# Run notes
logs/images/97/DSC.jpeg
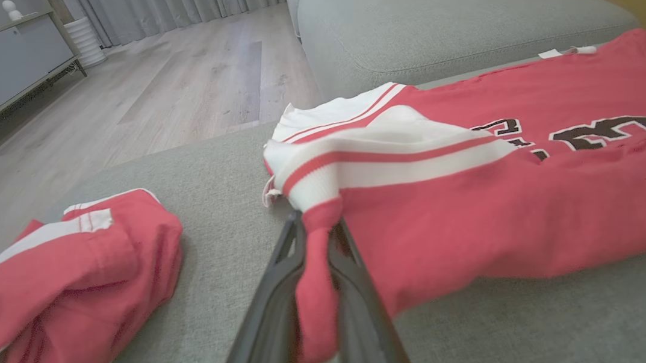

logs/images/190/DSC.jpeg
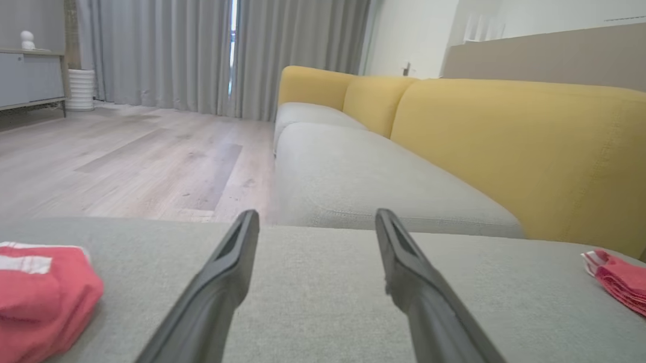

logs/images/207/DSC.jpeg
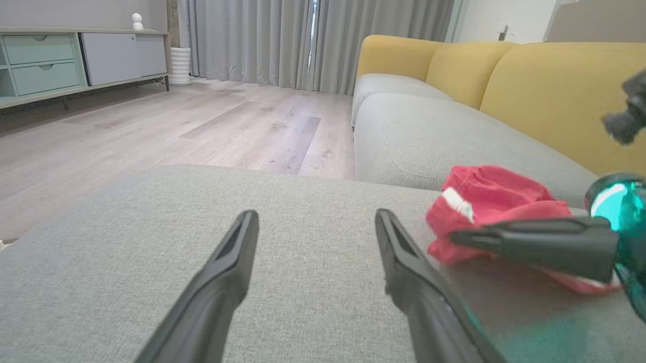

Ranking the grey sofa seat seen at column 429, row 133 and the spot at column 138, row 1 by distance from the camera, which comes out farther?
Farther: the spot at column 138, row 1
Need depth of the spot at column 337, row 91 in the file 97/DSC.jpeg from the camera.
About 62.8 centimeters.
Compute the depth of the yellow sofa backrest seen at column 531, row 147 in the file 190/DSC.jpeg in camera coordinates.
Around 77.4 centimeters.
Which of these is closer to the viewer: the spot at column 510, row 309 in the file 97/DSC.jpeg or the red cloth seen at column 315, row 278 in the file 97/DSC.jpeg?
The red cloth seen at column 315, row 278 in the file 97/DSC.jpeg is closer to the camera.
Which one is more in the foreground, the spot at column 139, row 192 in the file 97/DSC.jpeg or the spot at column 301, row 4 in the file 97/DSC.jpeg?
Going with the spot at column 139, row 192 in the file 97/DSC.jpeg.
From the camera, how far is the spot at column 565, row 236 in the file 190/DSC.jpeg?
Maybe 68.1 centimeters.
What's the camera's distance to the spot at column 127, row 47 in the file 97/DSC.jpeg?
Looks like 283.6 centimeters.
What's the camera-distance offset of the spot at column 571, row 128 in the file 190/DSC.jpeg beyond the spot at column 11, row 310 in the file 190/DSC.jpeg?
53.7 centimeters.
